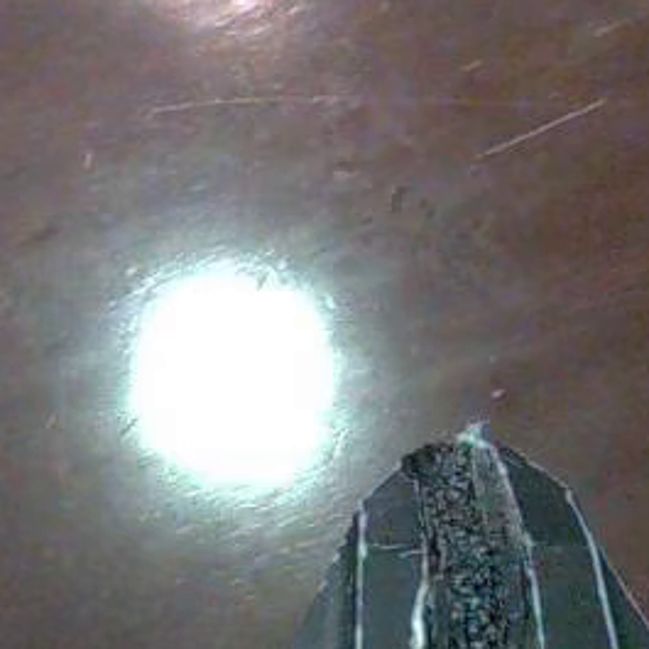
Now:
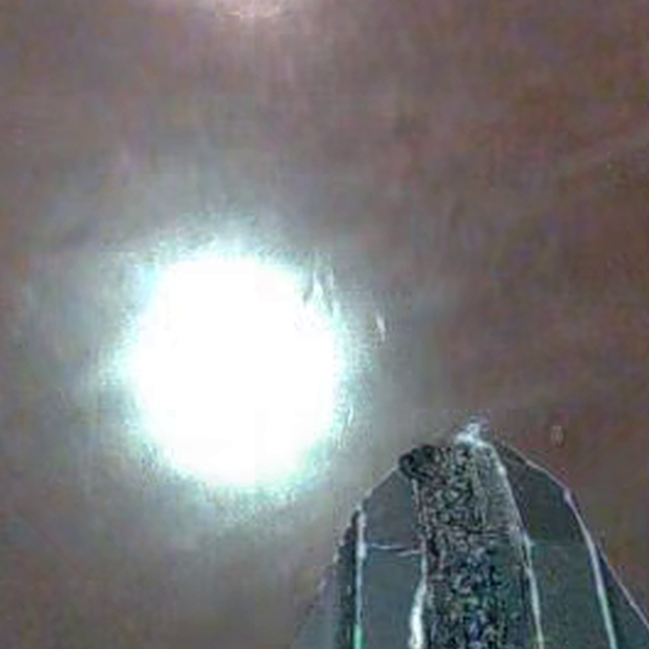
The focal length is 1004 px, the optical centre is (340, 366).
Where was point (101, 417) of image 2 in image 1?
[71, 401]
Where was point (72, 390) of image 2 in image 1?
[44, 379]
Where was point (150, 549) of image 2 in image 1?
[121, 522]
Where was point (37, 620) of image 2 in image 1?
[18, 593]
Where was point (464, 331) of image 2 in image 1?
[408, 305]
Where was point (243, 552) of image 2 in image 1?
[207, 519]
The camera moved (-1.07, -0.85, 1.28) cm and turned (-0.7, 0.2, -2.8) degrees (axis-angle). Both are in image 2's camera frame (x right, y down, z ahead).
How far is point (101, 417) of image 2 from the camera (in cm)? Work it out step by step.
Match in image 1: (71, 401)
Lens distortion: small
Without the rotation = (71, 401) rotated by (0.7, -0.2, 2.8) degrees = (66, 375)
Disparity in y = 375 - 417 = -42 px
Pixels from centre = 375 - 366 = 9 px
Depth = (focal length · move down - pixels from centre · move ahead) / disparity = (1004 · (-0.85) - 9 · 1.28) / (-42) = (-853.4 - 11.52) / (-42) = -864.92 / (-42) = 20.6 cm
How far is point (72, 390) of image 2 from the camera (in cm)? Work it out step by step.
Match in image 1: (44, 379)
Lens distortion: small
Without the rotation = (44, 379) rotated by (0.7, -0.2, 2.8) degrees = (40, 352)
Disparity in y = 352 - 390 = -38 px
Pixels from centre = 352 - 366 = -14 px
Depth = (focal length · move down - pixels from centre · move ahead) / disparity = (1004 · (-0.85) - (-14) · 1.28) / (-38) = (-853.4 - (-17.92)) / (-38) = -835.48 / (-38) = 22.0 cm
